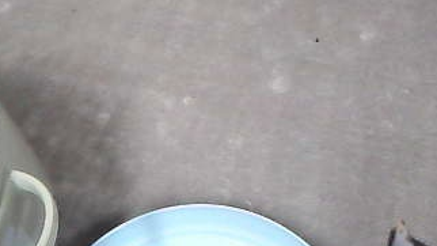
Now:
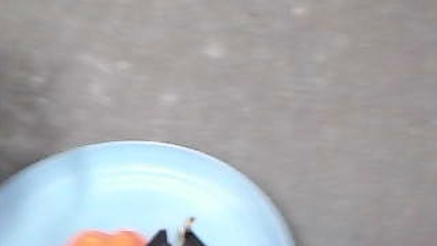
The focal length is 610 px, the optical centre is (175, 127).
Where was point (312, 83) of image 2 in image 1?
[380, 127]
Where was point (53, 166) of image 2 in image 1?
[129, 228]
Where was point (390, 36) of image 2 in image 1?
out of view
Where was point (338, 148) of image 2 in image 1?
[406, 206]
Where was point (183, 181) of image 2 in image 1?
[254, 244]
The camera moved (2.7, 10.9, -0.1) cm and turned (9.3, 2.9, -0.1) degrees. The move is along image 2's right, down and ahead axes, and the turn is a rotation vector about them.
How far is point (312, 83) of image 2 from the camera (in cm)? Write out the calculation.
Match in image 1: (380, 127)
Lens distortion: small
With the camera's turn undone = (380, 127) rotated by (-9.3, -2.9, 0.1) degrees = (348, 226)
Parallax in y = 226 − 83 = 143 px
Pixels from centre = 226 − 127 = 99 px
Depth = (focal length × move down − pixels from centre × move ahead) ÷ parallax = (610 × 10.9 − 99 × (-0.1)) ÷ 143 = (6649 − (-9.9)) ÷ 143 = 6658.9 ÷ 143 = 46.6 cm
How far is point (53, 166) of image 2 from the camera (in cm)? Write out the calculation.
Match in image 1: (129, 228)
Lens distortion: small
With the camera's turn undone = (129, 228) rotated by (-9.3, -2.9, 0.1) degrees = (95, 334)
Parallax in y = 334 − 166 = 168 px
Pixels from centre = 334 − 127 = 207 px
Depth = (focal length × move down − pixels from centre × move ahead) ÷ parallax = (610 × 10.9 − 207 × (-0.1)) ÷ 168 = (6649 − (-20.7)) ÷ 168 = 6669.7 ÷ 168 = 39.7 cm
